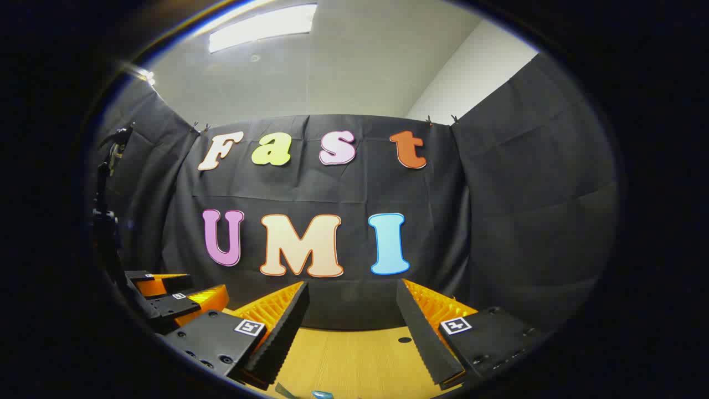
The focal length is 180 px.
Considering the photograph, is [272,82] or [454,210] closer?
[454,210]

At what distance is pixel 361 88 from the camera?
195.6 cm

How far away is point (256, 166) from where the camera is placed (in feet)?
2.88

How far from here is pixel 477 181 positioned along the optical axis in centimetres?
79.9

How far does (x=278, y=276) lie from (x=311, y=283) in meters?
0.15

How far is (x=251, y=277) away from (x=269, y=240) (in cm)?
23.6

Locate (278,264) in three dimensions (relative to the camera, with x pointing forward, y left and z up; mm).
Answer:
(713, 350, -312)

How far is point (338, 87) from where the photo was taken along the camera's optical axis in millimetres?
1934

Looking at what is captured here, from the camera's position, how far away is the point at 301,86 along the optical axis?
186.0 cm

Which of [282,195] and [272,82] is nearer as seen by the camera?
[282,195]

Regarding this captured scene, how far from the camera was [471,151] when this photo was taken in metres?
0.85

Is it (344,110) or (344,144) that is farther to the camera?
(344,110)

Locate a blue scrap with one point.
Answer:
(322, 394)

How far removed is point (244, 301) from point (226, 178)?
2.524 feet

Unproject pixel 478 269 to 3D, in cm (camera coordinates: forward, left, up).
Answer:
(70.0, -64.3, -38.2)

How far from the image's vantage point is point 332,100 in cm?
219.6

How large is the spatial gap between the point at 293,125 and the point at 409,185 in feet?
2.75

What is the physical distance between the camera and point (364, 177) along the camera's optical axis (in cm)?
90.1
